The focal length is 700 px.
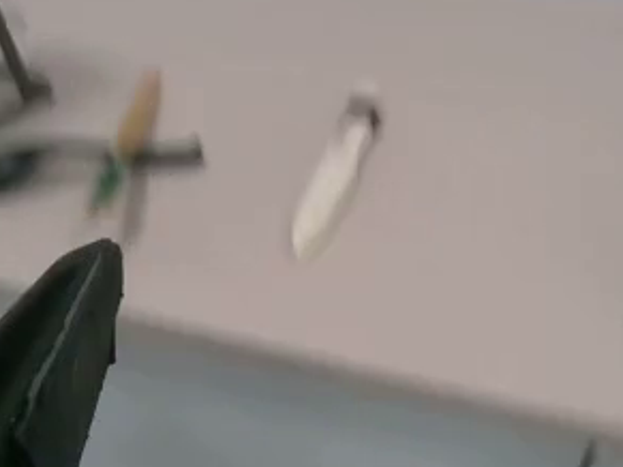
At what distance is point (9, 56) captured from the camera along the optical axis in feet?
1.841

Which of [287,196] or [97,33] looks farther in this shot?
[97,33]

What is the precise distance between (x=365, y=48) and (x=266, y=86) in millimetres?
120

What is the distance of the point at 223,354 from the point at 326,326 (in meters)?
0.060

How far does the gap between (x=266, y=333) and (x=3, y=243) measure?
19.0 cm

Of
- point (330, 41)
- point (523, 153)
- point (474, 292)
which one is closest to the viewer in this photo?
point (474, 292)

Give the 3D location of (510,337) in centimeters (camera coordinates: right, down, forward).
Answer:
(11.4, 5.9, 38.6)

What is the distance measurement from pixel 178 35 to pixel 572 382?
501 mm

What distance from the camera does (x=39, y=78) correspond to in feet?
1.936

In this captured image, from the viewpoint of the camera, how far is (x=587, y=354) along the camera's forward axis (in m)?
0.377

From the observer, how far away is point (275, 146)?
1.743 ft

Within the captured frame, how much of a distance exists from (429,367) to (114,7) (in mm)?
550

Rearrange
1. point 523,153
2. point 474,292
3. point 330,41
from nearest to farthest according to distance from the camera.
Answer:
point 474,292, point 523,153, point 330,41

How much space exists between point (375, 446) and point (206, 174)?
22.7cm

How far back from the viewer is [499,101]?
22.95 inches

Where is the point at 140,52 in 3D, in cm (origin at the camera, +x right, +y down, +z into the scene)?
(-15.7, -16.6, 65.6)

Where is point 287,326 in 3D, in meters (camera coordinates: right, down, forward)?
(-0.013, 0.053, 0.390)

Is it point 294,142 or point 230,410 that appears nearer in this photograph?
point 230,410

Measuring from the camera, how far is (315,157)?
0.523 m

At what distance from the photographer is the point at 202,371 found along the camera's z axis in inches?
15.96

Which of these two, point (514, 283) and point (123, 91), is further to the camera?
point (123, 91)

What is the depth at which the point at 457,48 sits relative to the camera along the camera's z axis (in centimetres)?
66.9

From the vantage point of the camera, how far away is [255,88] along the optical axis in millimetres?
603
